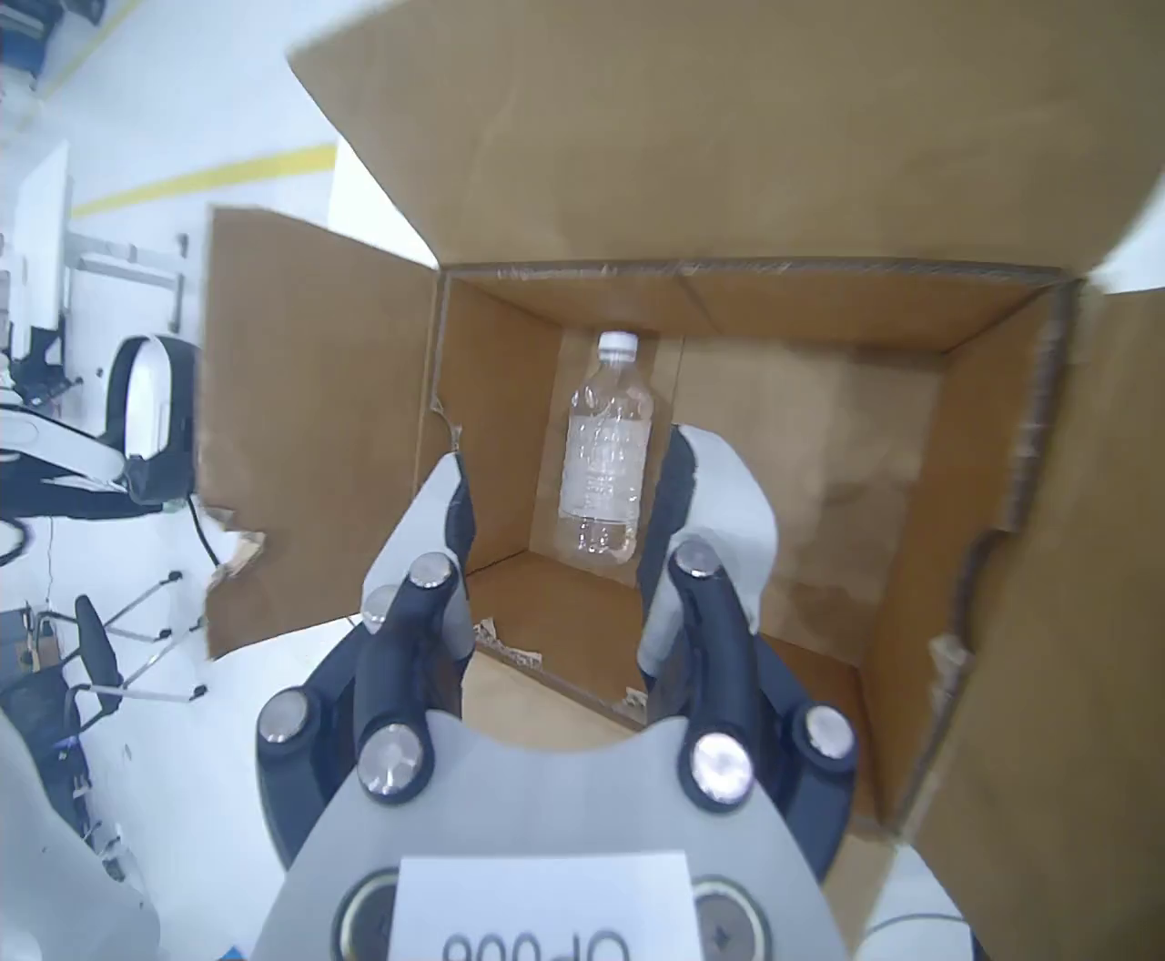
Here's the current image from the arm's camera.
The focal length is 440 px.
<question>The bottle — how wide is it in reality?</question>
<answer>About 6 cm.</answer>
<question>Depth-wise, the bottle or the box: which comes first?</question>
<answer>The box is closer.</answer>
<question>What is the direct line distance between the box @ (x=729, y=136) and the bottle @ (x=603, y=453)?</question>
<answer>My estimate is 23 cm.</answer>
